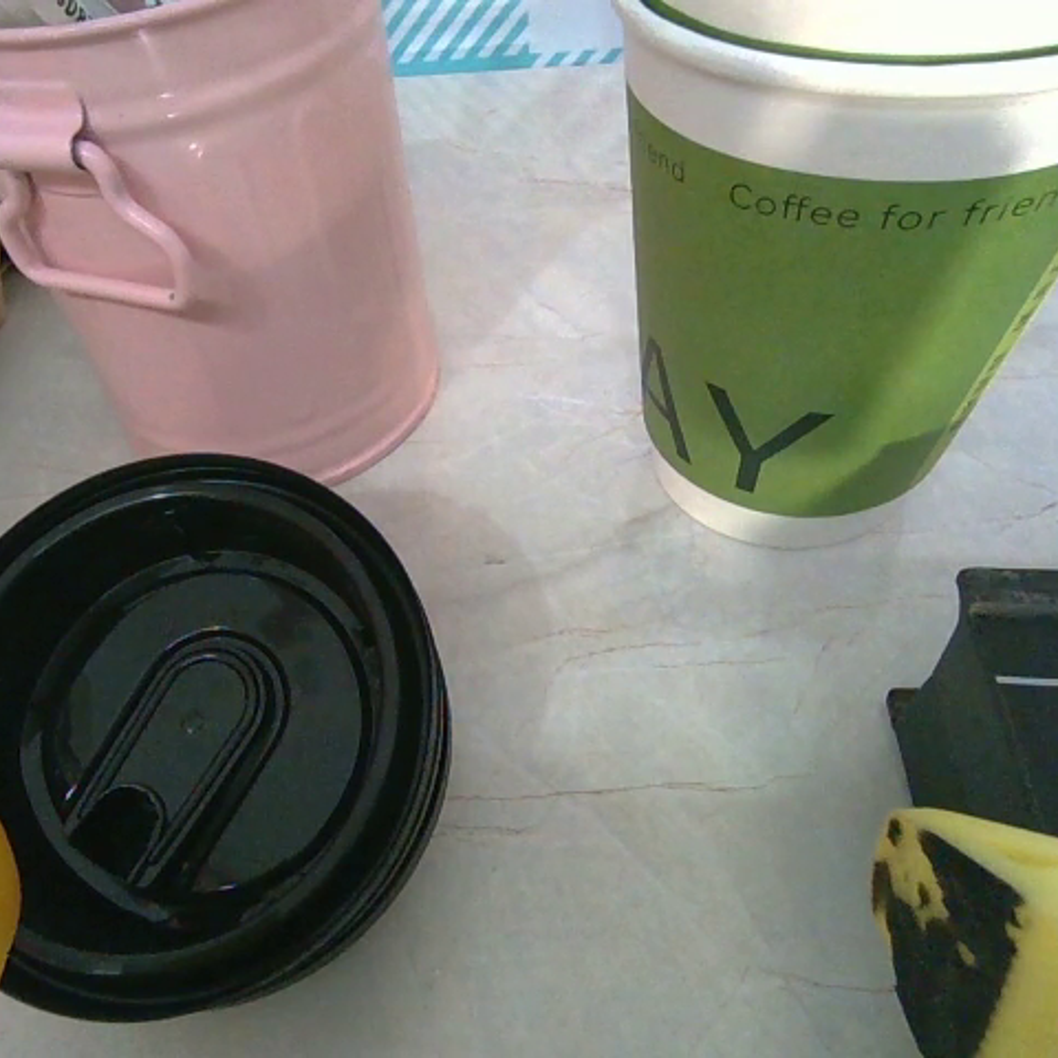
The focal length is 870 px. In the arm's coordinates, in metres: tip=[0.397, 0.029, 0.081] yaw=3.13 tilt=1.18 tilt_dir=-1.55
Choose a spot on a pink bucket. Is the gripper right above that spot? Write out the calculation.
Pink bucket: pixel (190, 155)
Going straight down, the gripper lands at: (482, 1012)
Error right in the picture ≈ -0.040 m
Error up in the picture ≈ 0.117 m
Picture right, in the arm's axes = (cos(yaw), sin(yaw)) = (cos(3.13), sin(3.13)) = (-1.000, 0.012)
Picture up, in the arm's axes = (-sin(yaw), cos(yaw)) = (-0.012, -1.000)
Move = error right × picture right + error up × picture up = -0.040 × (-1.000, 0.012) + 0.117 × (-0.012, -1.000) = (0.039, -0.117) m
Target = tip + move = (0.397, 0.029) + (0.039, -0.117) = (0.436, -0.088) m
Length of the move = √(0.039² + (-0.117)²) = 0.123 m
Lined up (within 0.02 m)? 0.123 ≥ 0.02, so no
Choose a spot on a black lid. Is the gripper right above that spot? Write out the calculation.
Black lid: pixel (181, 682)
Going straight down, the gripper lands at: (482, 1012)
Error right in the picture ≈ -0.051 m
Error up in the picture ≈ 0.049 m
Picture right, in the arm's axes = (cos(yaw), sin(yaw)) = (cos(3.13), sin(3.13)) = (-1.000, 0.012)
Picture up, in the arm's axes = (-sin(yaw), cos(yaw)) = (-0.012, -1.000)
Move = error right × picture right + error up × picture up = -0.051 × (-1.000, 0.012) + 0.049 × (-0.012, -1.000) = (0.050, -0.050) m
Target = tip + move = (0.397, 0.029) + (0.050, -0.050) = (0.447, -0.021) m
Length of the move = √(0.050² + (-0.050)²) = 0.071 m
Lined up (within 0.02 m)? 0.071 ≥ 0.02, so no
